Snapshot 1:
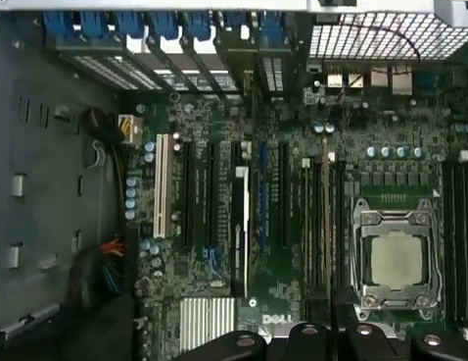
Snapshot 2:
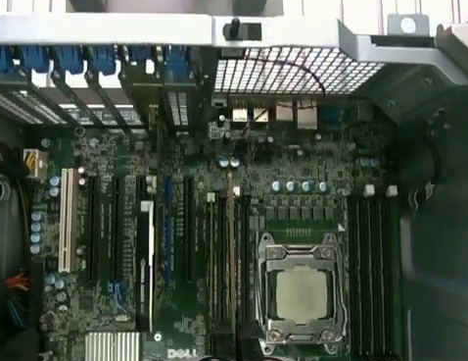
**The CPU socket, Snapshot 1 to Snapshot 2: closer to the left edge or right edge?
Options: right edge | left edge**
left edge

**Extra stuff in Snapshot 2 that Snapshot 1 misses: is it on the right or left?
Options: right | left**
right

